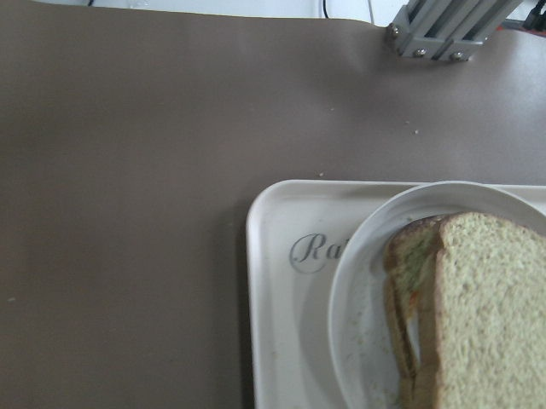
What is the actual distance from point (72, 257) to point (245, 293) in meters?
0.110

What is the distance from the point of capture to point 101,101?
0.899 ft

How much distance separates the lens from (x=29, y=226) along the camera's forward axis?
0.246 m

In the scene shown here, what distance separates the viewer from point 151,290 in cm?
24.8

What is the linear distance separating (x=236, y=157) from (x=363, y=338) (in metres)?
0.148

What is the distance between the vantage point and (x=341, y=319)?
25.2 cm

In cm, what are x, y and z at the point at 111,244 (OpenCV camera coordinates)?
(-10.3, 2.4, 25.1)

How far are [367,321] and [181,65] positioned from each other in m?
0.223

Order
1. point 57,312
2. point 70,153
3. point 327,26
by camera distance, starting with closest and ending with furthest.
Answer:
point 57,312
point 70,153
point 327,26

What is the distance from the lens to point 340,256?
0.270 m

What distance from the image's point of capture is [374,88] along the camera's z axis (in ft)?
1.031

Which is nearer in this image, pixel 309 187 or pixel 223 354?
pixel 223 354

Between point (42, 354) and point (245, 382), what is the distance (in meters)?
0.120

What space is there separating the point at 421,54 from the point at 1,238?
33.4 cm

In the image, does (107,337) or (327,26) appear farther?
(327,26)

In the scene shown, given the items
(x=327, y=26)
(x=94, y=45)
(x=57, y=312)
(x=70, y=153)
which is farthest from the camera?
(x=327, y=26)

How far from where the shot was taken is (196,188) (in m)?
0.270

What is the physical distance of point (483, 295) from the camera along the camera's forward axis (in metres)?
0.225

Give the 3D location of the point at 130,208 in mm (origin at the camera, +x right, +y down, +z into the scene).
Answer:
(-94, 1, 259)

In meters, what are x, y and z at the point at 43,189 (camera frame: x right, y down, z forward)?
(-0.147, -0.011, 0.253)

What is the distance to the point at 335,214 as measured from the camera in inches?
10.94

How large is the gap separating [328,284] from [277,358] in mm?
57
